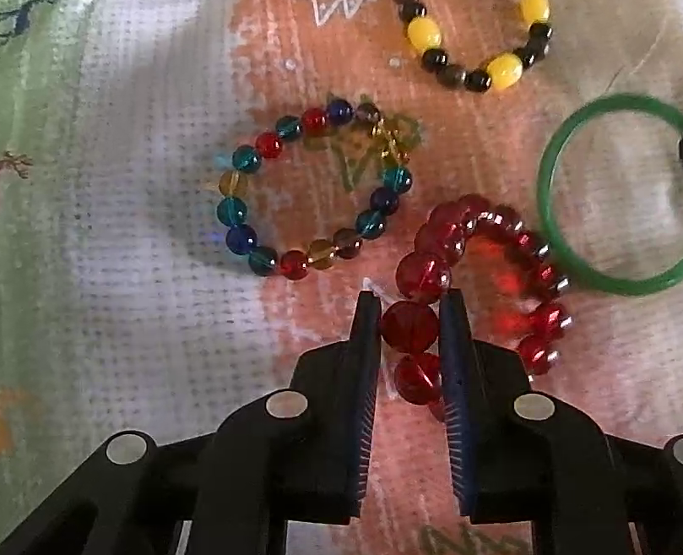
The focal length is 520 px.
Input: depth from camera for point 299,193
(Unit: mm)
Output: It's about 168 mm away.
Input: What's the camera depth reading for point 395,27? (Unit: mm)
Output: 185 mm from the camera.
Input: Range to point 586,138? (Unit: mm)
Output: 180 mm.
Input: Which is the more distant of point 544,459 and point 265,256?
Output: The more distant is point 265,256.
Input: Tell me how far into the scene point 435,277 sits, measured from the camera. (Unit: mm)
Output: Roughly 130 mm from the viewpoint.
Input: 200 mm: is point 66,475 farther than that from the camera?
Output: Nope.
